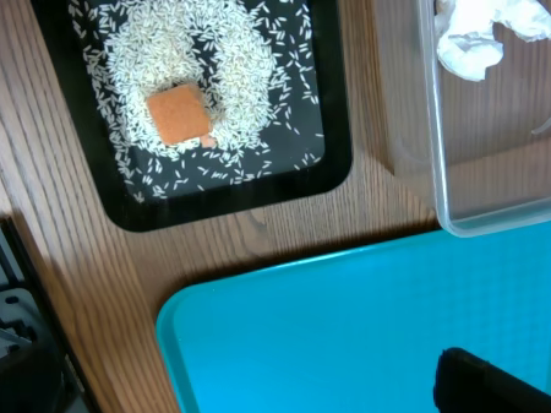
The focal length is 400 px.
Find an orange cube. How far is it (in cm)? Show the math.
Position in the image: (178, 110)
Edges: (171, 89), (187, 138)
Size in pixels = sqrt((187 - 171)**2 + (138 - 89)**2) = 52 px
True size ~ 3.5 cm
Distance = focal length * true size / size in pixels = 400 * 3.5 / 52 = 26.9 cm
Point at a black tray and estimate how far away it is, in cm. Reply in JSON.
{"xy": [153, 215], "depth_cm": 32.5}
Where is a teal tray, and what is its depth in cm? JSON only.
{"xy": [305, 341], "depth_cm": 39.5}
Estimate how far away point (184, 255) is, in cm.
35.2
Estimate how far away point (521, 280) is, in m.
0.39
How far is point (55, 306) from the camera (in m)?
0.36
